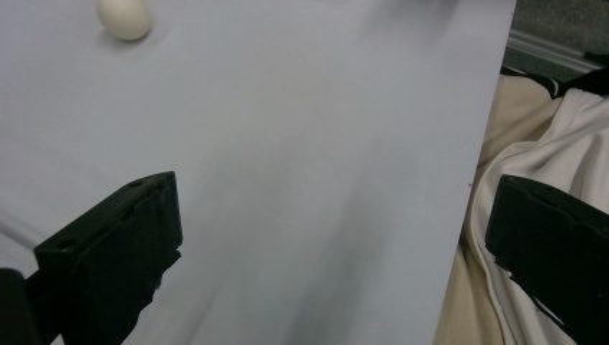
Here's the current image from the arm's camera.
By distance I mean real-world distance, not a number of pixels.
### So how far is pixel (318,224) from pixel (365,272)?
Approximately 0.04 m

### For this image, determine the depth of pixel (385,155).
Approximately 0.24 m

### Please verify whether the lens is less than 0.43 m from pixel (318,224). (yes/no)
Yes

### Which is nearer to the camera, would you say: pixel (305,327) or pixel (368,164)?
Pixel (305,327)

